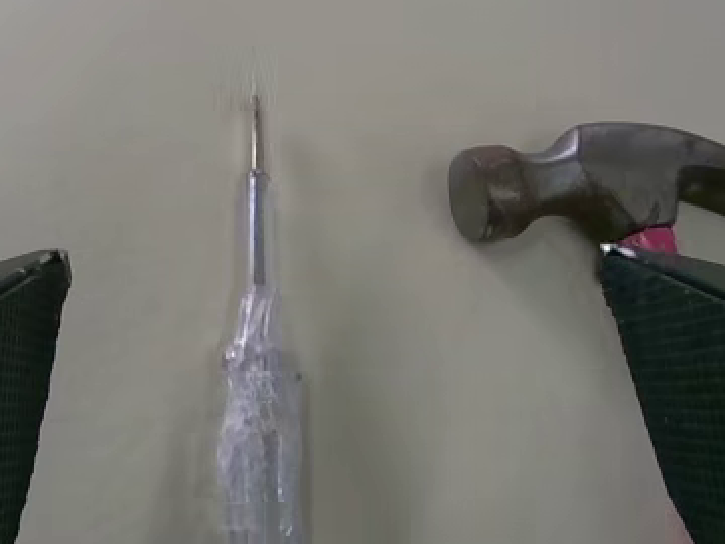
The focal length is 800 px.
| pixel (689, 158) observed depth (inches) | 6.8 |
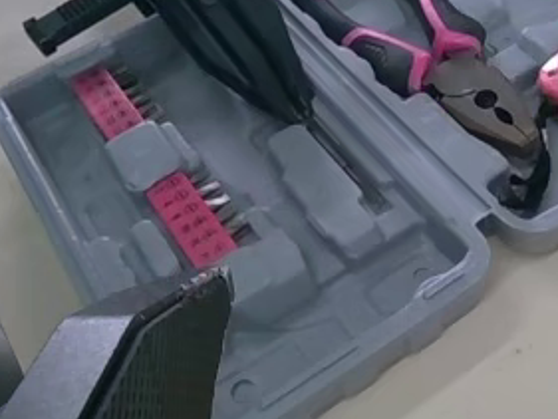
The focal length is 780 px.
| pixel (457, 346) observed depth (inches) | 10.0 |
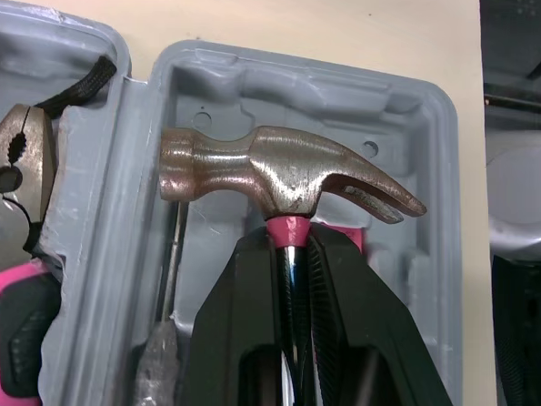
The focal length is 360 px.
| pixel (475, 206) observed depth (inches) | 6.1 |
